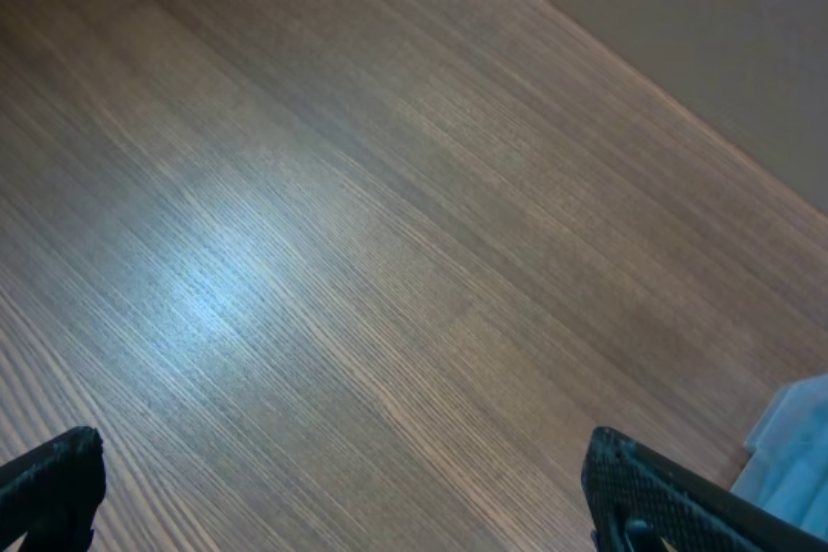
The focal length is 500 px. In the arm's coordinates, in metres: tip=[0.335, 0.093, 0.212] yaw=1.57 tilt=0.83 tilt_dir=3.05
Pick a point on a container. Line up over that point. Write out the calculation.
Container: pixel (799, 445)
Going straight down, the gripper lands at: (306, 463)
Error right in the image ≈ 0.304 m
Error up in the image ≈ 0.013 m
Image right, in the arm's axes = (cos(yaw), sin(yaw)) = (cos(1.57), sin(1.57)) = (0.001, 1.000)
Image up, in the arm's axes = (-sin(yaw), cos(yaw)) = (-1.000, 0.001)
Move = error right · image right + error up · image up = 0.304 · (0.001, 1.000) + 0.013 · (-1.000, 0.001) = (-0.013, 0.304) m
Goal = tip + move = (0.335, 0.093) + (-0.013, 0.304) = (0.322, 0.397) m
Length of the move = √((-0.013)² + 0.304²) = 0.304 m
Lined up before the move (within 0.02 m)? 0.304 ≥ 0.02, so no
